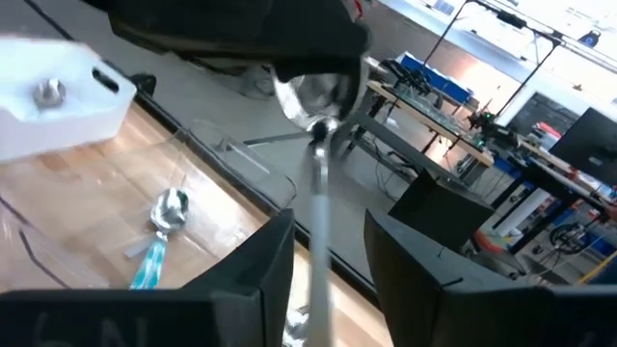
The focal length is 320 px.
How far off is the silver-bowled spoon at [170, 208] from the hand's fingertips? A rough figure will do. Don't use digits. Thirty-two centimetres
